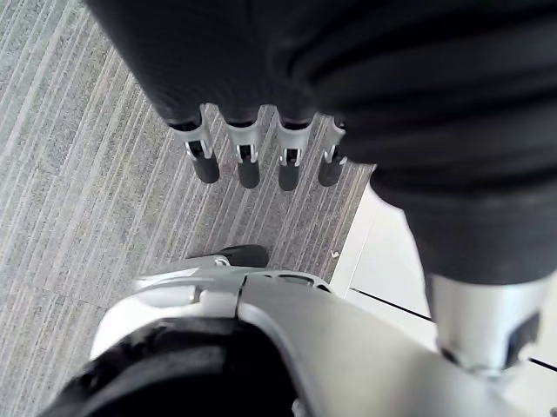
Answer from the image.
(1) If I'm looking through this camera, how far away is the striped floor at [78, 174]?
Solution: 46.2 centimeters
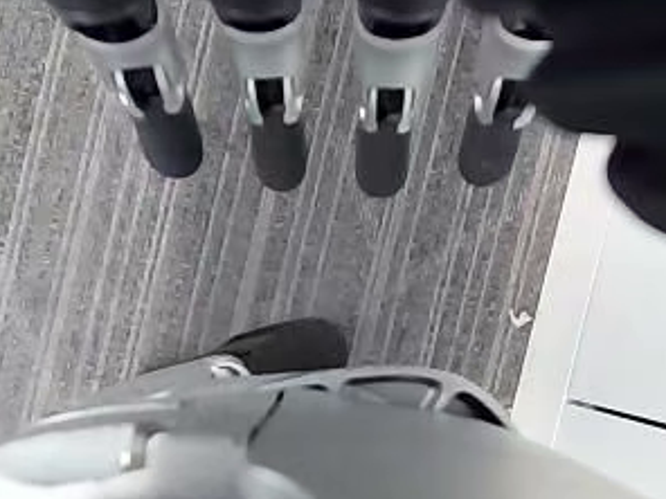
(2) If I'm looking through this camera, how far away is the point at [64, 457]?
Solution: 11.7 centimeters
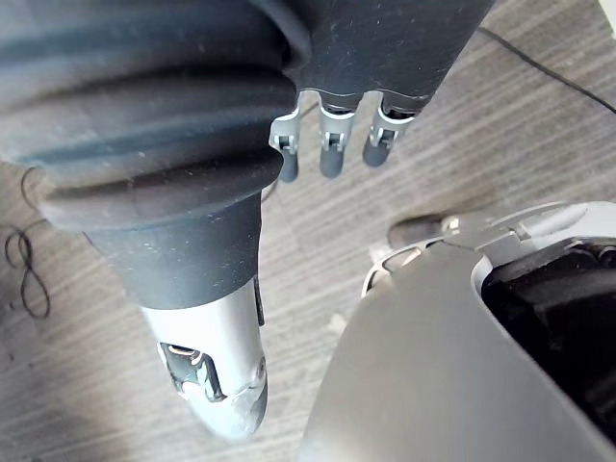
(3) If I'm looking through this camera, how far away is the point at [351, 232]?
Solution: 66.0 centimeters
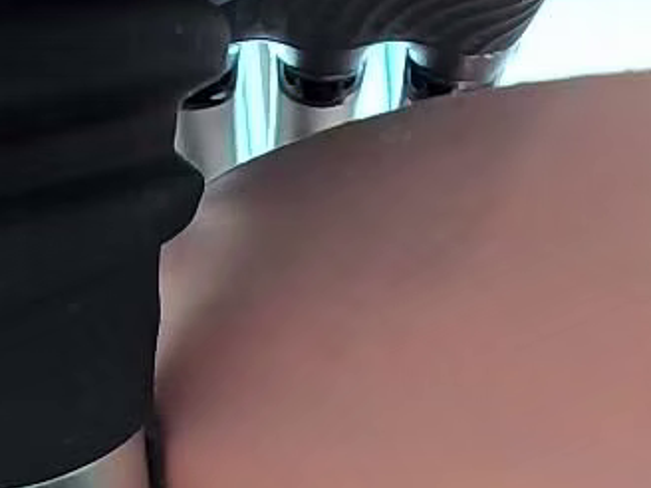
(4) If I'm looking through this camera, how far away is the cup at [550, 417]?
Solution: 6.1 centimeters
